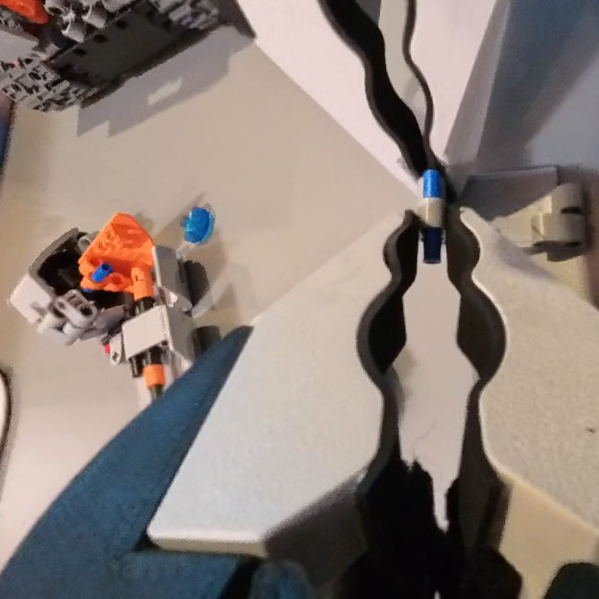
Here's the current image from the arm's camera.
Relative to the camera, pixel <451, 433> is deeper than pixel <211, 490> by 9 cm.
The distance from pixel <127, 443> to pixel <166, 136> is 23 cm.
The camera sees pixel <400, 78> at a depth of 20 cm.
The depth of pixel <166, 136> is 29 cm.
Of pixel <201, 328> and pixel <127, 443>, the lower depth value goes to pixel <127, 443>.
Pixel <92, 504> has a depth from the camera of 8 cm.
